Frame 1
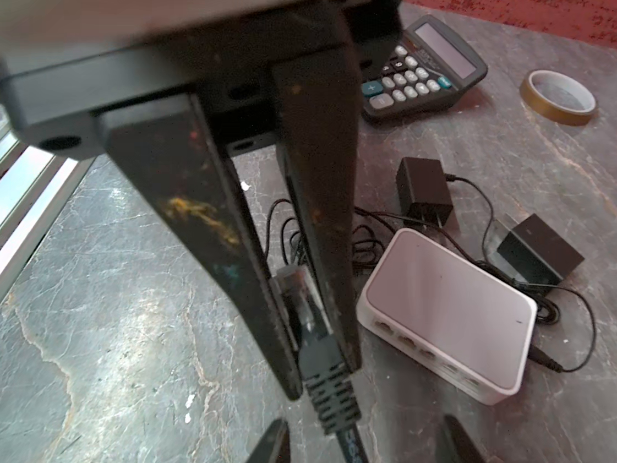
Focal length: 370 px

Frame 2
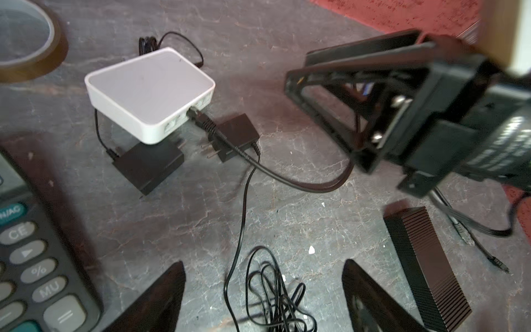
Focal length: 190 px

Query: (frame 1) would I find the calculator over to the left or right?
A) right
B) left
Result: A
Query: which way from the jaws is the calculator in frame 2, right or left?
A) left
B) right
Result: A
